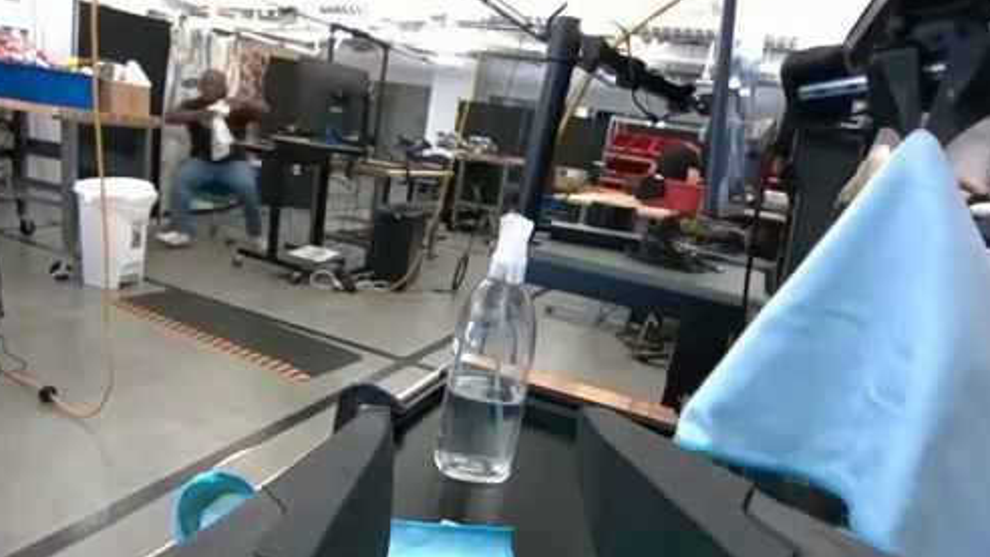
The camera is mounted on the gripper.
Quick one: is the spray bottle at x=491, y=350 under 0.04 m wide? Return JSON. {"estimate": false}
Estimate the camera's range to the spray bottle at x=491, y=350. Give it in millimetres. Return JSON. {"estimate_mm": 594}
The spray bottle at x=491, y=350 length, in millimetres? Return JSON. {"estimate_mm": 254}
